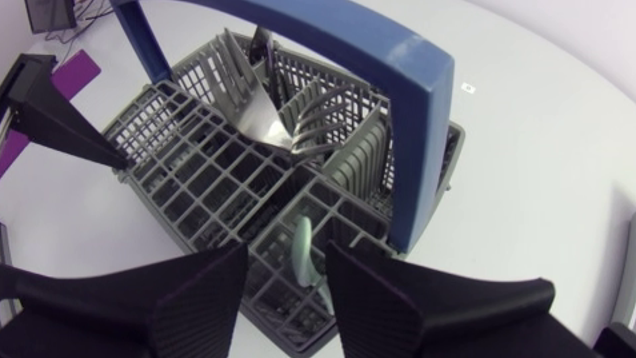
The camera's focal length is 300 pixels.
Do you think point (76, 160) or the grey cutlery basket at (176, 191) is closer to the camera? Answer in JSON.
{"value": "grey cutlery basket at (176, 191)"}
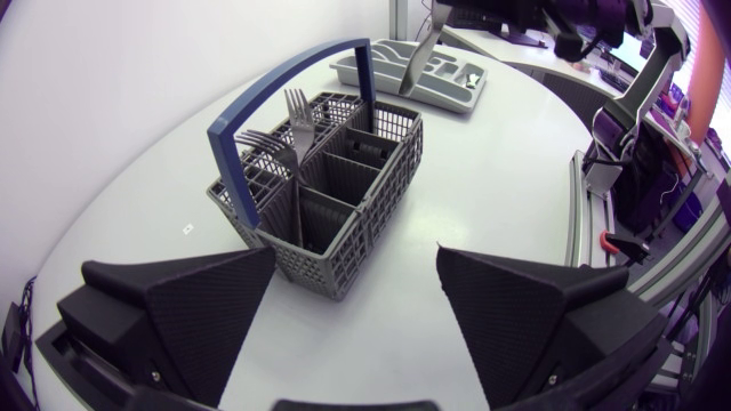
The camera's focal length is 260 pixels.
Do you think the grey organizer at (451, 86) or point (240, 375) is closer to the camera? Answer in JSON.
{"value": "point (240, 375)"}
